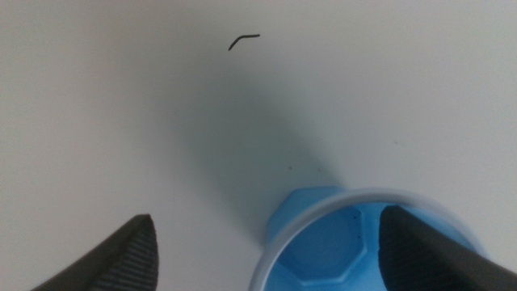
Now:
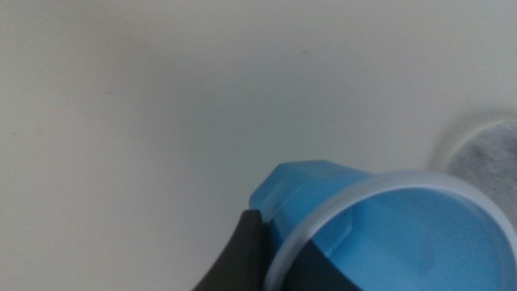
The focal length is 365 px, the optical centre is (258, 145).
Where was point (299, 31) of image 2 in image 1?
out of view
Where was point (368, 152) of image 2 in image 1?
out of view
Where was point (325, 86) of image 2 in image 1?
out of view
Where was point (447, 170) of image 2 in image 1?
out of view
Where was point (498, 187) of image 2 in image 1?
out of view
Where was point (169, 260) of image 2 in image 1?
out of view
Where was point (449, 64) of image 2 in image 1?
out of view
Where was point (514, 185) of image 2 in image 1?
out of view
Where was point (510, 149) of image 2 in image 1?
out of view
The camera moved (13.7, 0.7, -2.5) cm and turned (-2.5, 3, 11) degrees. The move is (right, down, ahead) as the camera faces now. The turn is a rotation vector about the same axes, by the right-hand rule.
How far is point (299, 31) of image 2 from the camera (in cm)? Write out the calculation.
In image 1: out of view, so can't triangulate
Depth by eye ≈ 22.3 cm
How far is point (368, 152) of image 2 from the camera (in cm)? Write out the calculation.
In image 1: out of view, so can't triangulate
Depth by eye ≈ 23.1 cm
